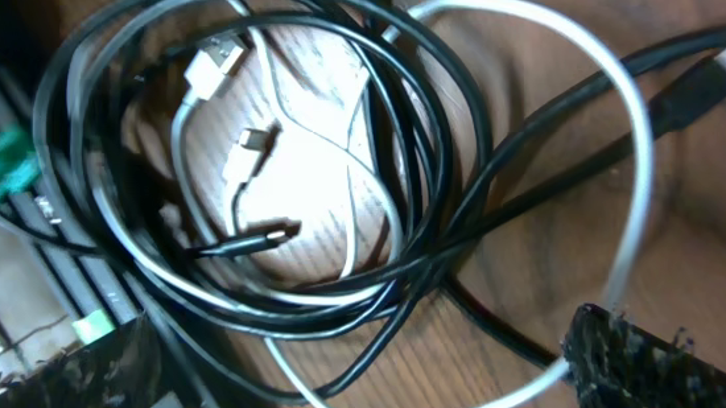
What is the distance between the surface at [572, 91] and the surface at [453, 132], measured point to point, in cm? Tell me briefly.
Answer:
Roughly 3.6 cm.
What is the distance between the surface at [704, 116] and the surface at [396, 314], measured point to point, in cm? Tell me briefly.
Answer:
Roughly 10.8 cm.
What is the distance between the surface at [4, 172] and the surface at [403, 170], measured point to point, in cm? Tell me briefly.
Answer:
Roughly 17.2 cm.
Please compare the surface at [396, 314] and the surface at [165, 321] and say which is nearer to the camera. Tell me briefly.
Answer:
Looks like the surface at [396, 314].
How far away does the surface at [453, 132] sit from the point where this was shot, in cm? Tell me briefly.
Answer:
13.9 cm from the camera.
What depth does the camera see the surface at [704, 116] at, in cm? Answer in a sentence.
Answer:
I'd say 11.6 cm.
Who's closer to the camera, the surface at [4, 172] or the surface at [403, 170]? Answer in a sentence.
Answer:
That's the surface at [403, 170].
